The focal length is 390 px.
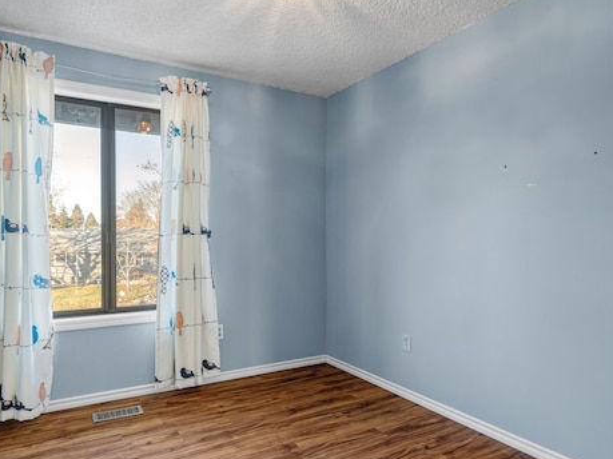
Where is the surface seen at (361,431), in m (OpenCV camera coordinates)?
(0.34, 1.29, 2.54)

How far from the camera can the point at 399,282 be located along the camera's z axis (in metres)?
3.21

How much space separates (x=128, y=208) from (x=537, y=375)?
9.78 ft

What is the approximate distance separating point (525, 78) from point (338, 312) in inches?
92.7

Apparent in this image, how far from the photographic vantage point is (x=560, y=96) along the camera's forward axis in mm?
2340

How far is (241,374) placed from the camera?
3.41m

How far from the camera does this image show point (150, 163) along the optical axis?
3.13 metres

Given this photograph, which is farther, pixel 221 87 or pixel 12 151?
pixel 221 87

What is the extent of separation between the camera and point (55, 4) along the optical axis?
88.2 inches

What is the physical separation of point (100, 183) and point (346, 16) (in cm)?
213

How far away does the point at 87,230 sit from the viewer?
2.85 metres

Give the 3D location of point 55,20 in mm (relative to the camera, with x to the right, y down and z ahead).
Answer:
(-1638, -1362, 2409)

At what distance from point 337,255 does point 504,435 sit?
6.24 ft

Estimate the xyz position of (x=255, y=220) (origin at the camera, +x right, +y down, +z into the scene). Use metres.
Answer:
(-0.48, -0.08, 3.55)

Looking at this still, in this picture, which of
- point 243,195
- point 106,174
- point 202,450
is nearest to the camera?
point 202,450

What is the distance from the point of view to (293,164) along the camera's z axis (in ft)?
12.4

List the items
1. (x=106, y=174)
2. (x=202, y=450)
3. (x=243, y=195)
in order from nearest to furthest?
1. (x=202, y=450)
2. (x=106, y=174)
3. (x=243, y=195)

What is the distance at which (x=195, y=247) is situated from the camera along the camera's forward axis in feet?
10.1

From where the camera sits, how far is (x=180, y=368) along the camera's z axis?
2990 millimetres

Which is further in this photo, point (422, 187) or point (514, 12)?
point (422, 187)

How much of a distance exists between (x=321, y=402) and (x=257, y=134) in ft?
7.62

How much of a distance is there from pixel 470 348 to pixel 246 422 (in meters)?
1.56
